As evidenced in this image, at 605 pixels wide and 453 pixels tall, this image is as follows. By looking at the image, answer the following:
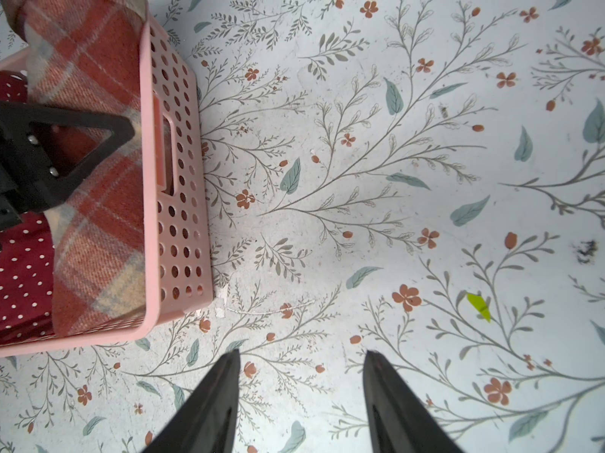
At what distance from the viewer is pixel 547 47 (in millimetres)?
201

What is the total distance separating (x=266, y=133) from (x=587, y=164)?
0.26 m

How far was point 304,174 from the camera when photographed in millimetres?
242

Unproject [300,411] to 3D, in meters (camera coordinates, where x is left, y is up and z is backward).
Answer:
(0.002, -0.141, -0.210)

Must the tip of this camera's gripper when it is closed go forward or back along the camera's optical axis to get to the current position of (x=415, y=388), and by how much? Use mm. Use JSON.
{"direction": "forward", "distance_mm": 93}

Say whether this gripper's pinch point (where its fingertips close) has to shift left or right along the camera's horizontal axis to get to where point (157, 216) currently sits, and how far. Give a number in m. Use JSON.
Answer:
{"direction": "left", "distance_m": 0.102}

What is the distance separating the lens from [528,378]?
6.75 inches

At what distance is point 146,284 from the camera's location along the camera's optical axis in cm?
16.6

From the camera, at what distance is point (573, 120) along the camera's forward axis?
18.8 cm

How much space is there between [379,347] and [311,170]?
0.15 metres

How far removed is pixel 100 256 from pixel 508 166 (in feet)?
1.05

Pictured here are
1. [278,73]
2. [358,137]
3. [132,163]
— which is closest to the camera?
[132,163]

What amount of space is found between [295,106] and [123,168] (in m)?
0.16

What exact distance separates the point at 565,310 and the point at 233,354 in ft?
0.72

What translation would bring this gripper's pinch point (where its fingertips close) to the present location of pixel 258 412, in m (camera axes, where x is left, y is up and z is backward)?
(0.040, -0.098, -0.123)

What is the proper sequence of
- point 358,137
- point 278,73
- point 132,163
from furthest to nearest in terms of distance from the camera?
1. point 278,73
2. point 358,137
3. point 132,163

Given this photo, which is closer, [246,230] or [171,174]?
[171,174]

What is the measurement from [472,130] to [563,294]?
129 mm

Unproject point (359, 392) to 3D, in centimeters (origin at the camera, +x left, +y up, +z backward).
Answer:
(-4.4, -12.1, -20.0)

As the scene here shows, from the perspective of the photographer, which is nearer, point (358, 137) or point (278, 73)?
point (358, 137)

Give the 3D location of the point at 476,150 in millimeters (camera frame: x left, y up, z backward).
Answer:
(-141, 58, -203)

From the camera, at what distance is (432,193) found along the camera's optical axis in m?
0.21

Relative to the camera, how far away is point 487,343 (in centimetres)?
18.1

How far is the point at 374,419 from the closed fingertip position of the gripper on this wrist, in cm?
2.7

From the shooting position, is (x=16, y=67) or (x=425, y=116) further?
(x=16, y=67)

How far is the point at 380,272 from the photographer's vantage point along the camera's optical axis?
0.685 feet

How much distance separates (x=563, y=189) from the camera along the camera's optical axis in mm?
182
